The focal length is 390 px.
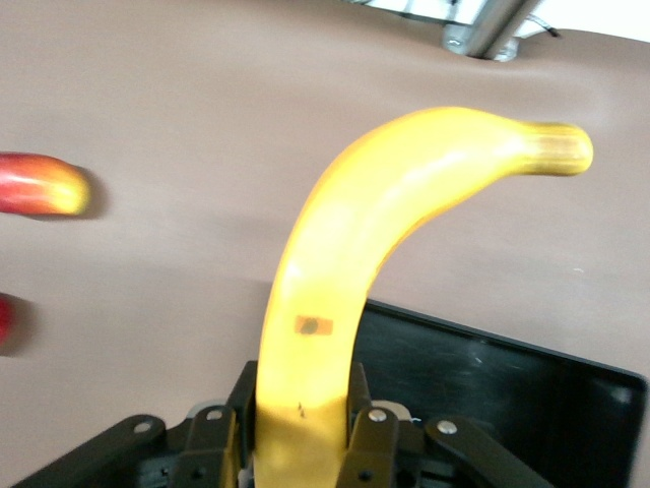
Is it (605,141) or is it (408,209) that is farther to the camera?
(605,141)

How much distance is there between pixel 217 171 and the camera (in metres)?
0.45

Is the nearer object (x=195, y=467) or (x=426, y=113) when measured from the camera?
(x=195, y=467)

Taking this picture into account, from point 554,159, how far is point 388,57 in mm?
375

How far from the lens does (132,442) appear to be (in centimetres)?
10.2

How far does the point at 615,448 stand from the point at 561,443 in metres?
0.06

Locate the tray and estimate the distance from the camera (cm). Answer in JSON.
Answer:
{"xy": [507, 398], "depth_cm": 43.6}

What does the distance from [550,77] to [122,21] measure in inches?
19.85

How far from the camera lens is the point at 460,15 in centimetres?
44.4

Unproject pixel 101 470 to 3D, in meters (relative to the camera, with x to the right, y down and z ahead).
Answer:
(-0.054, 0.052, 0.092)

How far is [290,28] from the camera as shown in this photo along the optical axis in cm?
45.6

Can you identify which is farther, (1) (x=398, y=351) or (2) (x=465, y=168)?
(1) (x=398, y=351)

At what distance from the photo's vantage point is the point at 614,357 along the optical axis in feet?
1.45

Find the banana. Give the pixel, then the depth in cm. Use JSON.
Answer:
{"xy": [385, 234], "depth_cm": 12.9}

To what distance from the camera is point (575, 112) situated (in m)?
0.46

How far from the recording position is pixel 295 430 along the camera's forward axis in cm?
12.8

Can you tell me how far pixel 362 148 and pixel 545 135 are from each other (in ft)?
0.20

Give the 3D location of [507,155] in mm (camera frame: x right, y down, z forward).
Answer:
(60, -31, 131)

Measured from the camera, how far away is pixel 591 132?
454 millimetres
